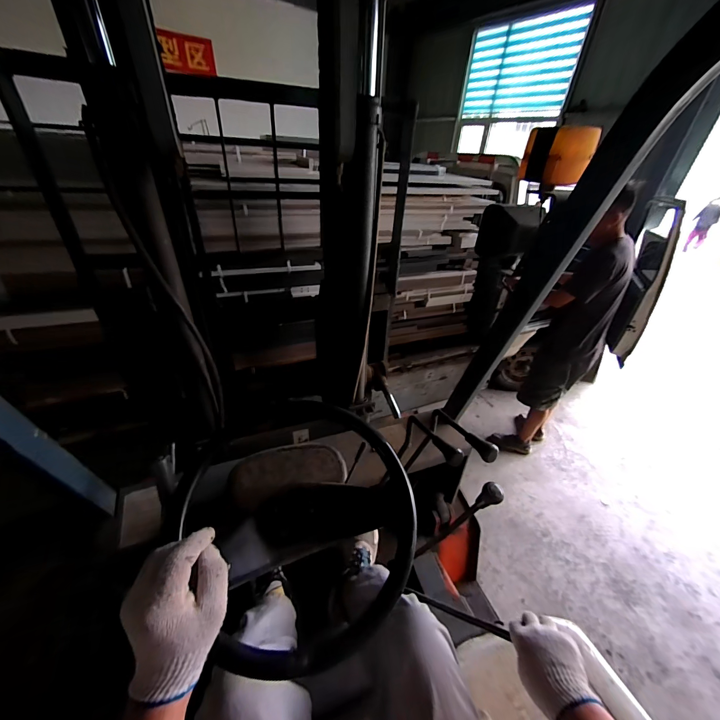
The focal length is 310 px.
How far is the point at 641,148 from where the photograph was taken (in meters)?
0.449

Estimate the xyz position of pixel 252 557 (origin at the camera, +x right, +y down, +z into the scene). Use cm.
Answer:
(-14.8, 27.2, 42.6)

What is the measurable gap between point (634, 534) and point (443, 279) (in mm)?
1787

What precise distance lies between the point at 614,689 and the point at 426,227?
1731mm

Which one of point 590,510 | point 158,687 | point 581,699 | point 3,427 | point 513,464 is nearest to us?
point 158,687

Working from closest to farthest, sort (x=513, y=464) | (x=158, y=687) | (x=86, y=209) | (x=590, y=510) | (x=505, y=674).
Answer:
(x=158, y=687)
(x=505, y=674)
(x=86, y=209)
(x=590, y=510)
(x=513, y=464)

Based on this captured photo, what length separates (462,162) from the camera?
207.6cm

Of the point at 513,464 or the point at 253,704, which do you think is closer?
the point at 253,704

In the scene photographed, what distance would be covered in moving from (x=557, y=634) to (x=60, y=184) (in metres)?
1.655

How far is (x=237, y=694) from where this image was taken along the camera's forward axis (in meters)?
0.446

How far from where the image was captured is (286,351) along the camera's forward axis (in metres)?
1.756

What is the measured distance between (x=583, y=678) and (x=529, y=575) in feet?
4.720

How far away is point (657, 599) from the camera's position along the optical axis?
150.1 cm

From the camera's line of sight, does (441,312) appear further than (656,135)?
Yes

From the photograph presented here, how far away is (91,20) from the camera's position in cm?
58.8

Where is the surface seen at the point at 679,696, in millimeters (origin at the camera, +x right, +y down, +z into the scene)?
(1253, 1318, 1215)

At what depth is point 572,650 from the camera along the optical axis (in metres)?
0.478

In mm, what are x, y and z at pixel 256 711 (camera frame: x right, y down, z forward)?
(-146, 495, 437)

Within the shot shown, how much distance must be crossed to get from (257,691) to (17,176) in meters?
1.849

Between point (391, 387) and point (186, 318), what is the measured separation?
1.374 m

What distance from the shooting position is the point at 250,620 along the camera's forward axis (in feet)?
2.197

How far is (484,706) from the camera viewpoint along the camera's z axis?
62.6 centimetres

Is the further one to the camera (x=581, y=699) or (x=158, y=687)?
(x=581, y=699)
